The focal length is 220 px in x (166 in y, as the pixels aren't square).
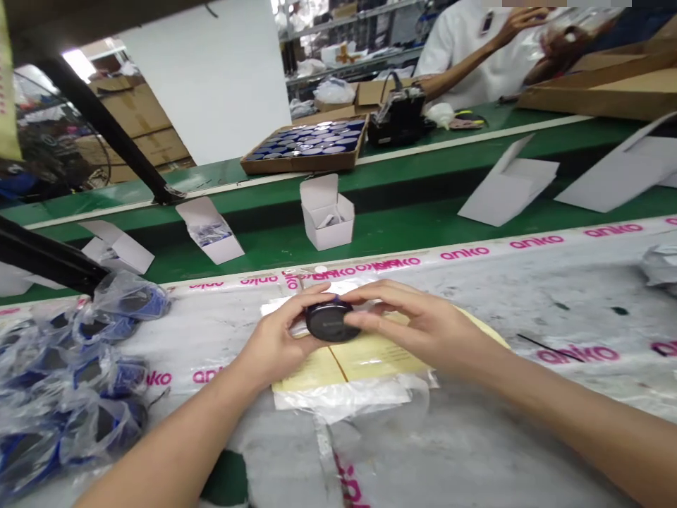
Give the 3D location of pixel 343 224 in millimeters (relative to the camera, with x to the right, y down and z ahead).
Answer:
(6, -66, 397)

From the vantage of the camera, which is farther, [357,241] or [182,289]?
[357,241]

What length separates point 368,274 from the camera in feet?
1.203

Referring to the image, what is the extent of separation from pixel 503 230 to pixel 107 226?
685 mm

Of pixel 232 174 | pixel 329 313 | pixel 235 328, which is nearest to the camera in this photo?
pixel 329 313

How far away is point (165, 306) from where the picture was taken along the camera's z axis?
28.1cm

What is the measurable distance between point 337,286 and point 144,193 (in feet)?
2.720

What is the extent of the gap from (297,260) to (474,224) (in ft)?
1.031

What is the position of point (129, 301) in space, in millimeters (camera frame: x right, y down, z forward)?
(-281, 91, 232)

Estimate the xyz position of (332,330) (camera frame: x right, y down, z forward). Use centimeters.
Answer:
(-0.8, 11.1, 25.6)

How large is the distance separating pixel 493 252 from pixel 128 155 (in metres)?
0.779

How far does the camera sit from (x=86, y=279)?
22.8cm

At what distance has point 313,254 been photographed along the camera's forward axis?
1.368 feet

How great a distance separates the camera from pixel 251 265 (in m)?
0.387

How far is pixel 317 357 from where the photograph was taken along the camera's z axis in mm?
269

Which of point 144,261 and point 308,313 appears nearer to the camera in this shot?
point 308,313

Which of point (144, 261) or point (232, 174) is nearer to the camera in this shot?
point (144, 261)

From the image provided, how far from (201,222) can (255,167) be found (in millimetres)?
372

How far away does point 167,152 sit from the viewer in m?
1.387

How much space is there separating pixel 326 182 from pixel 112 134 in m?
0.527

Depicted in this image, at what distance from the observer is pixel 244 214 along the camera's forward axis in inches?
18.24

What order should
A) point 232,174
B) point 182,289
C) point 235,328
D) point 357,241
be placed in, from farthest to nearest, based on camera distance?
1. point 232,174
2. point 357,241
3. point 182,289
4. point 235,328

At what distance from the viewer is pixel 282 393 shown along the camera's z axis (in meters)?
0.243
